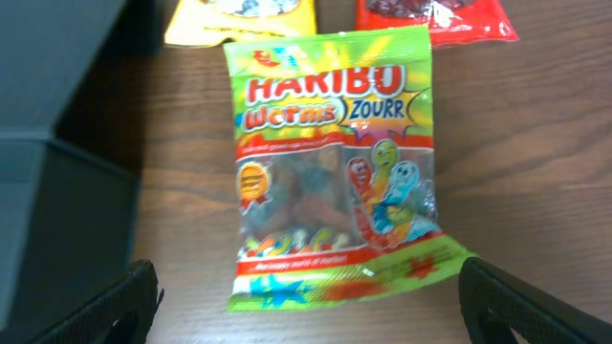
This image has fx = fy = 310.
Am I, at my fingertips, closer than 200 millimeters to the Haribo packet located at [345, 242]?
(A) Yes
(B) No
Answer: (A)
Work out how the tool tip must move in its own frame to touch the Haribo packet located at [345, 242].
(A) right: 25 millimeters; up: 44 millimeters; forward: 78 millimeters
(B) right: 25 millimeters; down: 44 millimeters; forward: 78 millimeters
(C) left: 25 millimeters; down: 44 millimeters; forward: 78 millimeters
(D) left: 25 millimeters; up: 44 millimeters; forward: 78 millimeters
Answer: (B)
